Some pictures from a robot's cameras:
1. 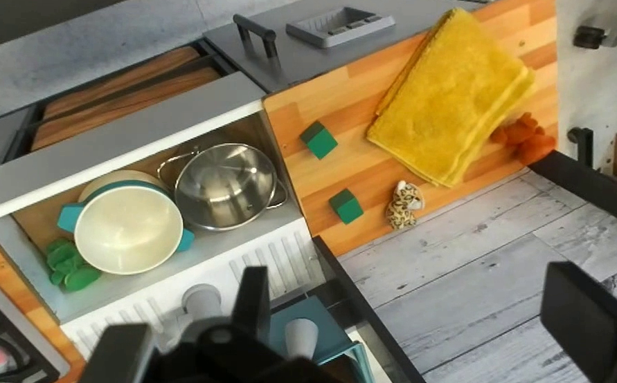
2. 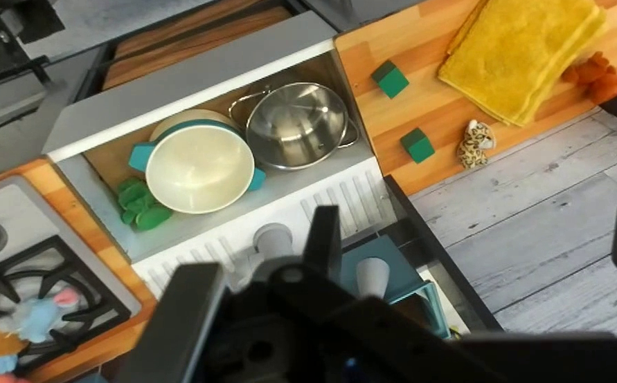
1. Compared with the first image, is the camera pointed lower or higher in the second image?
lower
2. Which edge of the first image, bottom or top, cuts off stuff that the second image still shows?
bottom
